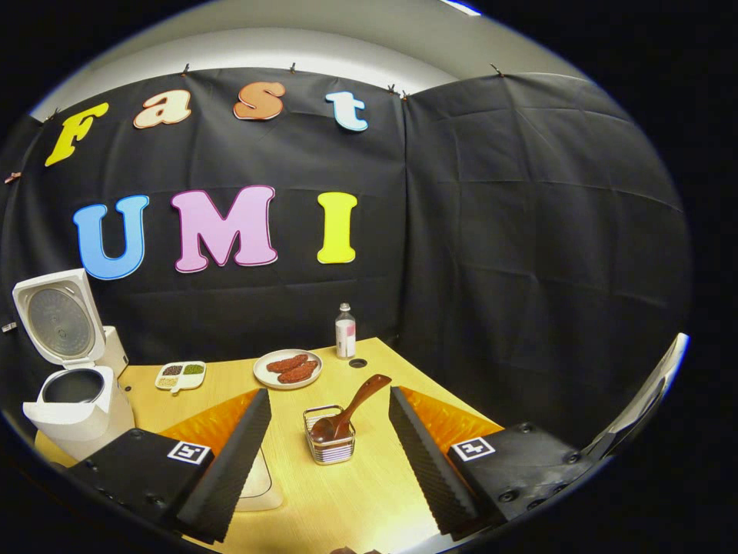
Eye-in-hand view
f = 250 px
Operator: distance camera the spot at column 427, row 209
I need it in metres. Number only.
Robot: 0.99
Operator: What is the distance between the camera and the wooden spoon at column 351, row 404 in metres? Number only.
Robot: 0.33
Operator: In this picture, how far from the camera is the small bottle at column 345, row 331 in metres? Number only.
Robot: 0.69
